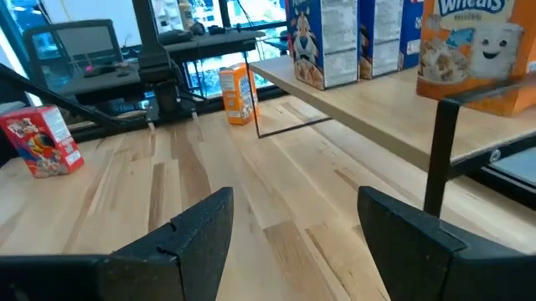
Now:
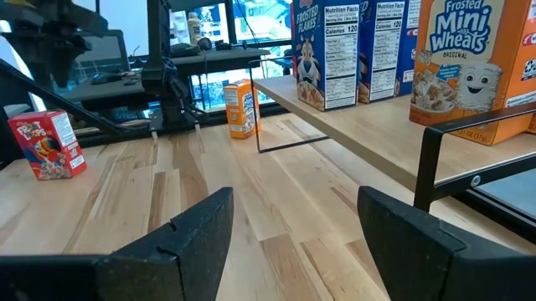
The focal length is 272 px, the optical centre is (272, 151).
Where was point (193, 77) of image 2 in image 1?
[189, 64]
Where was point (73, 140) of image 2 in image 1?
[67, 136]
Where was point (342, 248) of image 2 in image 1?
[349, 233]
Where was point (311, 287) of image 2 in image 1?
[318, 274]
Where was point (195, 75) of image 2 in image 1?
[190, 62]
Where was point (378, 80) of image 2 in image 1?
[381, 53]
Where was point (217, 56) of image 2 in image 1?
[211, 41]
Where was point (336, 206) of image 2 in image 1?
[340, 189]
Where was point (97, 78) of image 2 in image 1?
[90, 70]
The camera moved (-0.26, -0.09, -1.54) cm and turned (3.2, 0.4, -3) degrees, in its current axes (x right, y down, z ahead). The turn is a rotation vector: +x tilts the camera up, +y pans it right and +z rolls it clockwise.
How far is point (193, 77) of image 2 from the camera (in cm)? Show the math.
Match in image 1: (189, 64)
Lens distortion: small
Without the rotation = (189, 64) rotated by (-3.2, -0.4, 3) degrees = (193, 76)
Disparity in y = 76 - 77 = -1 px, too small to triangulate
Depth ≈ 111.9 cm
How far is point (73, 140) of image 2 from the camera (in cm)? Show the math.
Match in image 1: (67, 136)
Lens distortion: small
Without the rotation = (67, 136) rotated by (-3.2, -0.4, 3) degrees = (65, 140)
Disparity in x = 65 - 73 = -8 px, too small to triangulate
Depth ≈ 51.8 cm
